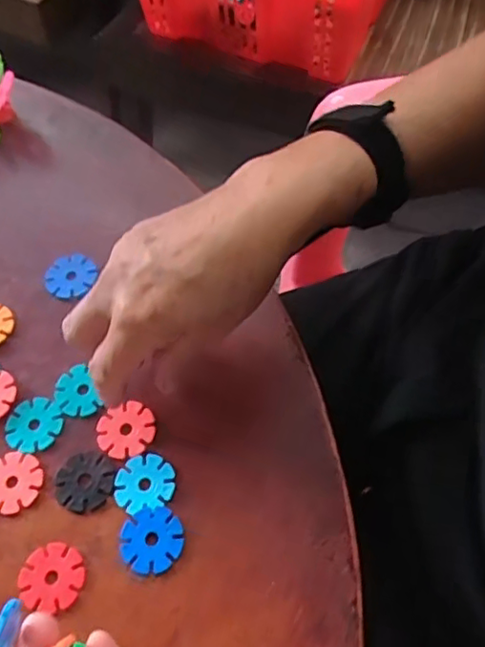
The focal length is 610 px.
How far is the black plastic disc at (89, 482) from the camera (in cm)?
32.5
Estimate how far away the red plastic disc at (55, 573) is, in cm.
30.4
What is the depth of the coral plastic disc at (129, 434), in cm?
33.8
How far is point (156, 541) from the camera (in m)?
0.309
